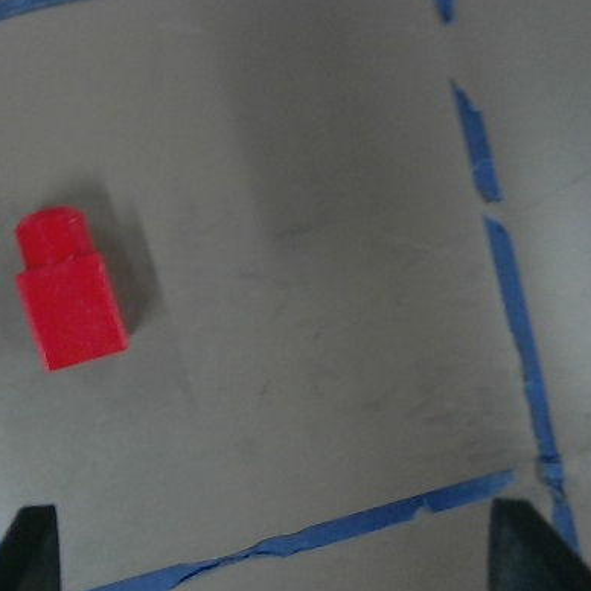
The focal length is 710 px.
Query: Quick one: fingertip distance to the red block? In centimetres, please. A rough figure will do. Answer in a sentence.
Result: That's about 12cm.
